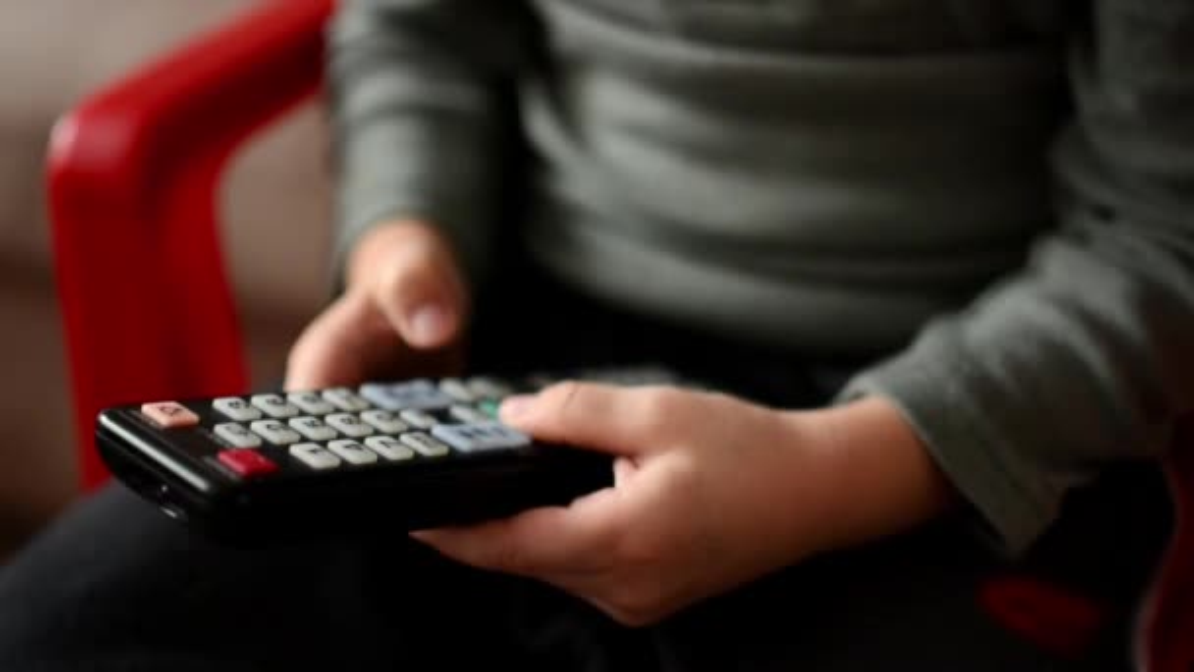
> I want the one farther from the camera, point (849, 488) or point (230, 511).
point (849, 488)
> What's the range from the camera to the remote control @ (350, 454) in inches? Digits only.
18.8
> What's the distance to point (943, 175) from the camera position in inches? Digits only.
23.9
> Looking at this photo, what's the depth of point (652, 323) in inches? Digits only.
25.4
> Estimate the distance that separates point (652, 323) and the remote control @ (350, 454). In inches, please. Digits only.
7.3
